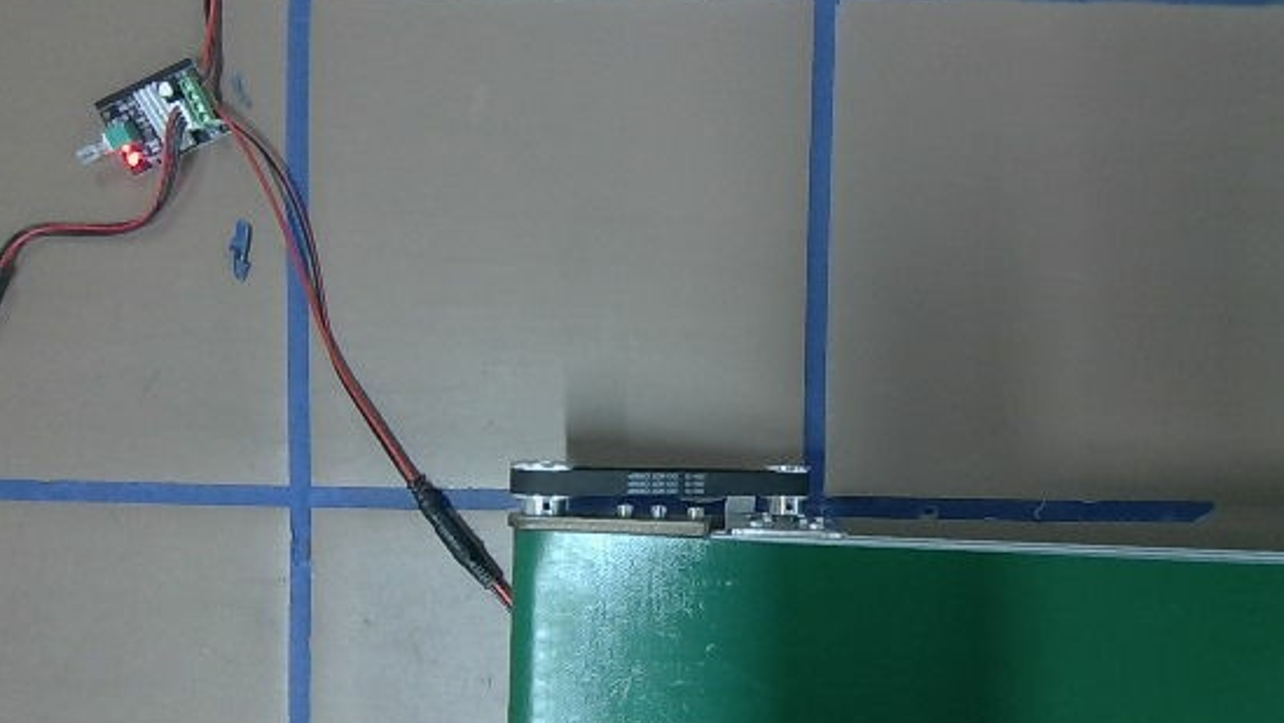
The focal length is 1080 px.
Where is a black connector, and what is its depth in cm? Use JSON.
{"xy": [443, 515], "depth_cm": 50.2}
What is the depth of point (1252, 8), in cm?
49.6
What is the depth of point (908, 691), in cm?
43.4
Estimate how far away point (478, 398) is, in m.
0.50
